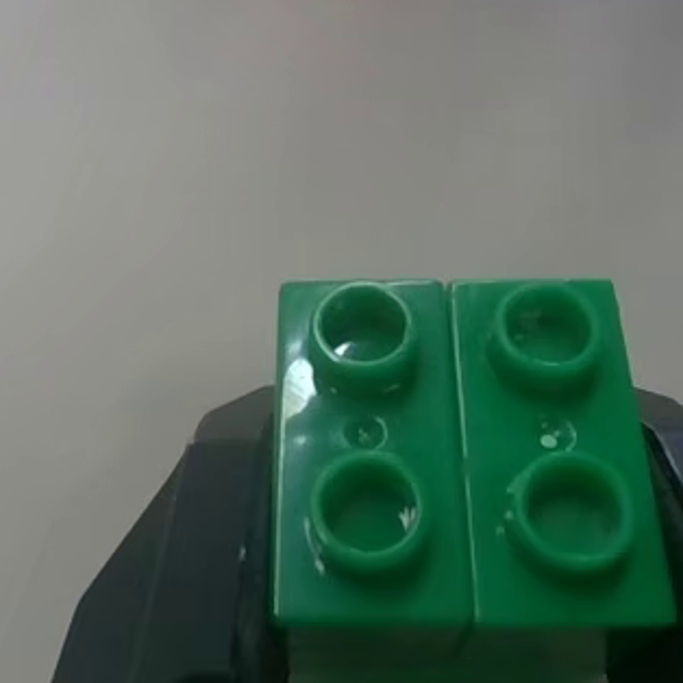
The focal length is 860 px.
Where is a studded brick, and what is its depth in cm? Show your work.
Pixel: (470, 455)
Edges: (275, 488), (649, 488)
Size in pixels = 649 - 275 = 374 px
Physical size ≈ 3.2 cm
Depth = focal length · physical size / size in pixels = 860 · 3.2 / 374 = 7.4 cm
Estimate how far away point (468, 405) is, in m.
0.076
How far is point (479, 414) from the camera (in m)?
0.075
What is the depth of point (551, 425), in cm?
7.5
